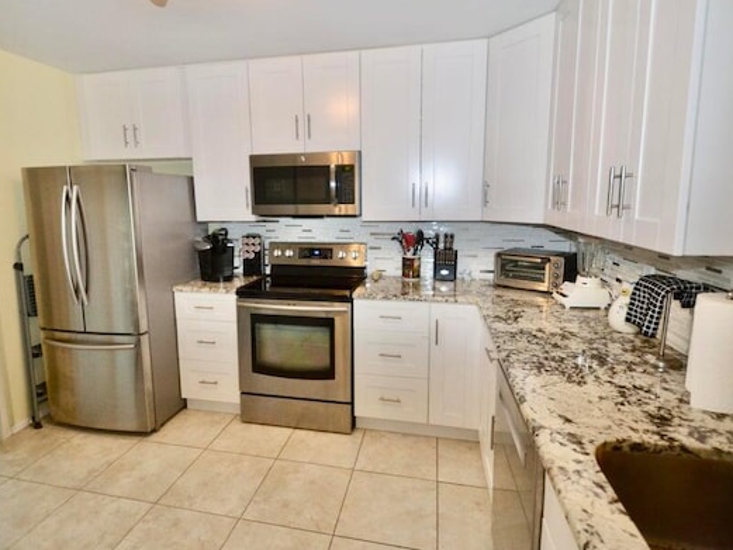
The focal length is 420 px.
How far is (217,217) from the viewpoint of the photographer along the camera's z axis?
9.66 feet

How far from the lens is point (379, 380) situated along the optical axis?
2.64 metres

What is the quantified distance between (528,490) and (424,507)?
1.06 m

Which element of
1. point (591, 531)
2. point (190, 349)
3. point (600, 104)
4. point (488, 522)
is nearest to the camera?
point (591, 531)

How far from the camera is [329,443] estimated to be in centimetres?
260

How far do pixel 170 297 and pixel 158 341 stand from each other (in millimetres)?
298

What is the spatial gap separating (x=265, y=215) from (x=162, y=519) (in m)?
1.82

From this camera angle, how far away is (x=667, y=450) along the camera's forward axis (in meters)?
1.02

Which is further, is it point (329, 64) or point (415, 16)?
point (329, 64)

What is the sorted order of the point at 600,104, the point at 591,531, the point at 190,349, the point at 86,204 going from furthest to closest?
the point at 190,349 > the point at 86,204 > the point at 600,104 > the point at 591,531

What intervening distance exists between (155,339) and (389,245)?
1689 mm

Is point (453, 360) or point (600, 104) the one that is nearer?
point (600, 104)

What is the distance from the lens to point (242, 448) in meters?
2.54

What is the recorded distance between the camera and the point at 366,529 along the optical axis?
1947 mm

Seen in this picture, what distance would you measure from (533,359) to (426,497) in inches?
42.1

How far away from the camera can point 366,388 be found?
266 centimetres

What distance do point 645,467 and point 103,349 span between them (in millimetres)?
2746

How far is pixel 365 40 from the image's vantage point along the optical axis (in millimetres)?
2471

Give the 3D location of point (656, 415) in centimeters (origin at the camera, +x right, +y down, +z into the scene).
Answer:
(75, 37, 115)

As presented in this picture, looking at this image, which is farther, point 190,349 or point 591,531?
point 190,349

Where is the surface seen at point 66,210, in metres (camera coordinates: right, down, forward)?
(-1.78, -0.38, 2.43)

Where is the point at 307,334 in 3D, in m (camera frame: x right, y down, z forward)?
(-0.37, 0.37, 2.64)

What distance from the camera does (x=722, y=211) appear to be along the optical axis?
3.38ft
